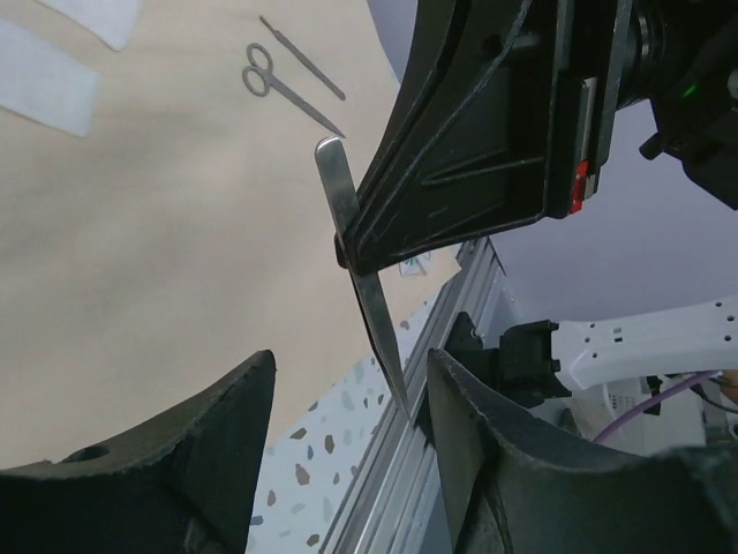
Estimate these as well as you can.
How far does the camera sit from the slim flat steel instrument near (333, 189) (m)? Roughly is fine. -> 0.14 m
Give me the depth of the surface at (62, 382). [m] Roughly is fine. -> 0.24 m
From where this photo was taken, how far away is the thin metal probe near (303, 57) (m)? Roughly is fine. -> 0.47 m
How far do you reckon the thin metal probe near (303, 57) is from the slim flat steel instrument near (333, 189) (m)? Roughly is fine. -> 0.40 m
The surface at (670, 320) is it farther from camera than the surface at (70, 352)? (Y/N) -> Y
